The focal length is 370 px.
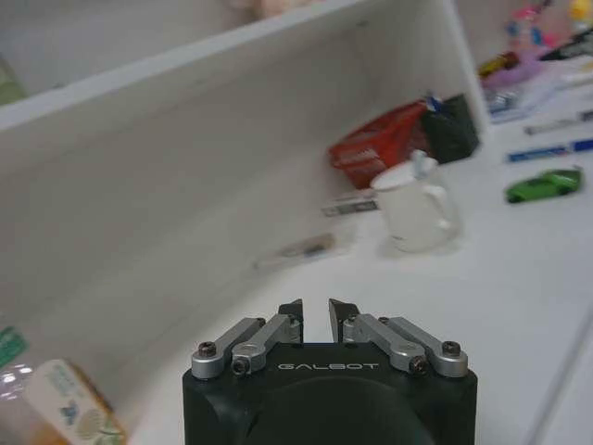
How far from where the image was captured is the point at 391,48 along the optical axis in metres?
0.82

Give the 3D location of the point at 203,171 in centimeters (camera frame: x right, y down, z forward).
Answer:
(-16.9, -10.1, 65.9)

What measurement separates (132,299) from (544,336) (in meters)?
0.56

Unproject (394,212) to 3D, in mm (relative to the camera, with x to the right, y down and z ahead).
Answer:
(124, -18, 464)

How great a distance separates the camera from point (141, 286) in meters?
0.60

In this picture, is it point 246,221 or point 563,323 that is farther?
point 246,221

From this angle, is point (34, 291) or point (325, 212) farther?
point (325, 212)

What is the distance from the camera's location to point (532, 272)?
0.33 m

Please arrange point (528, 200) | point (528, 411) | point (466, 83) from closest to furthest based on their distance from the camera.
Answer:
point (528, 411), point (528, 200), point (466, 83)

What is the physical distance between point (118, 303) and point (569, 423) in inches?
22.73

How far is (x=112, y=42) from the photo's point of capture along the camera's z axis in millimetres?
598

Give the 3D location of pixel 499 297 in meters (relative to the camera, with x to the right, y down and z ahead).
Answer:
(0.183, 0.063, 0.326)

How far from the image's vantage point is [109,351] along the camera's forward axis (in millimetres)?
567

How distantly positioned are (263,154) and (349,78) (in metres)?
0.32

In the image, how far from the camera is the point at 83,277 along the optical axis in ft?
1.82

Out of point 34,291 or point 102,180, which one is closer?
point 34,291

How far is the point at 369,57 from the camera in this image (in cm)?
87.4

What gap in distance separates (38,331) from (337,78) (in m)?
0.75

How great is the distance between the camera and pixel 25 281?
0.52 metres

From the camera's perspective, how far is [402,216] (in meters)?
0.46

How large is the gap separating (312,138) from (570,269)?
0.57 meters

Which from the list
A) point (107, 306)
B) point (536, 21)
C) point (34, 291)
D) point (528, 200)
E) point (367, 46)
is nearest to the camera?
point (528, 200)

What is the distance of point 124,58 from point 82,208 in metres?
0.26
